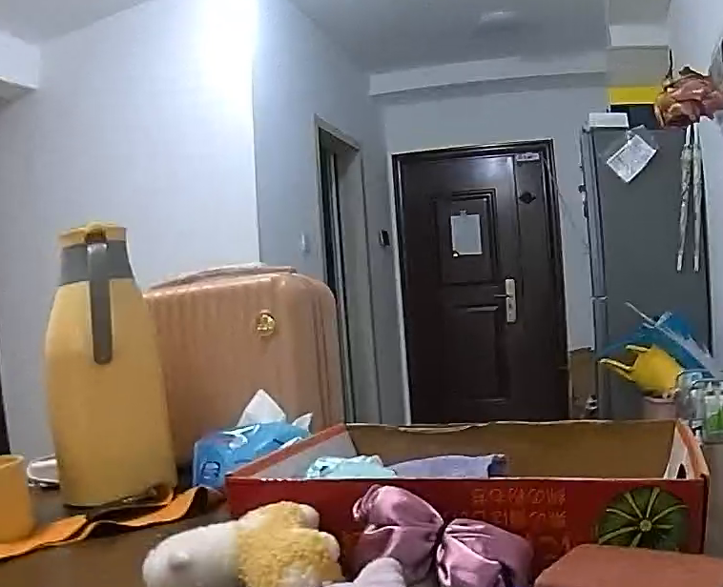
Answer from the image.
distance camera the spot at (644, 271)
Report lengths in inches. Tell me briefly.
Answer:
The spot at (644, 271) is at a depth of 123.8 inches.
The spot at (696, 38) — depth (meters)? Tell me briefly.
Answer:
In camera coordinates, the spot at (696, 38) has a depth of 2.749 meters.
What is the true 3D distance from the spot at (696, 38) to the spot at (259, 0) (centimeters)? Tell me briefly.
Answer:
Measured in 3D, the distance from the spot at (696, 38) to the spot at (259, 0) is 205.2 centimeters.
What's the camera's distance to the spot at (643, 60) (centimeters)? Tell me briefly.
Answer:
In this image, the depth of the spot at (643, 60) is roughly 374.6 centimeters.
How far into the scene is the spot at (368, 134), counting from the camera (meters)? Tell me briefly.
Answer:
Looking through the camera, the spot at (368, 134) is about 5.026 meters away.
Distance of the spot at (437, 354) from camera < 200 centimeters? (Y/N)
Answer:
N
